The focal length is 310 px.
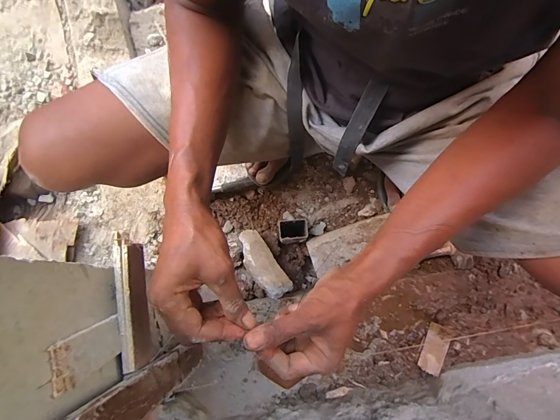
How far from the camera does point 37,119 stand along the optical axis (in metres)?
0.37

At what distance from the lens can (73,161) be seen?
1.180 ft

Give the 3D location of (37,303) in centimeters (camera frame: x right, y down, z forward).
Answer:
(-18.4, 7.1, 23.8)

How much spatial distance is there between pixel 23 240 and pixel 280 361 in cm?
62.1

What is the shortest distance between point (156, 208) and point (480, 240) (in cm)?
60.4

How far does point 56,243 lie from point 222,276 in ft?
1.62

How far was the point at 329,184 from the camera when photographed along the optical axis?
2.378 feet

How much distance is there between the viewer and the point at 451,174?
0.32 m

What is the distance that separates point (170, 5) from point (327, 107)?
0.713 feet

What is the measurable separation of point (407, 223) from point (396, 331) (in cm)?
39.9

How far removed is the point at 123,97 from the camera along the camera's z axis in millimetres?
370

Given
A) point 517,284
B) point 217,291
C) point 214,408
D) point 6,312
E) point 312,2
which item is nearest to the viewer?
point 6,312

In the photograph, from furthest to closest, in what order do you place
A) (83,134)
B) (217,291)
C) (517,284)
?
(517,284), (83,134), (217,291)

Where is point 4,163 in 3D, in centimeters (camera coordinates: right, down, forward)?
(-63.8, -10.7, 72.4)

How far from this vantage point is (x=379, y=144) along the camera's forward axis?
409 millimetres

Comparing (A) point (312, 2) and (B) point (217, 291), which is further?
(B) point (217, 291)

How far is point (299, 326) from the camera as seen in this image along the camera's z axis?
0.975ft

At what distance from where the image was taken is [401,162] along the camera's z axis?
1.522 feet

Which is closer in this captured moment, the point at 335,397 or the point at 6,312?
the point at 6,312

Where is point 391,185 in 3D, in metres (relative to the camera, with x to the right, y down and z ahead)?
(0.241, -0.052, 0.679)

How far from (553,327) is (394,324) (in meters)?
0.31

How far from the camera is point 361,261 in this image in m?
0.34

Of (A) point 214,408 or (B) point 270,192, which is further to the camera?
(B) point 270,192
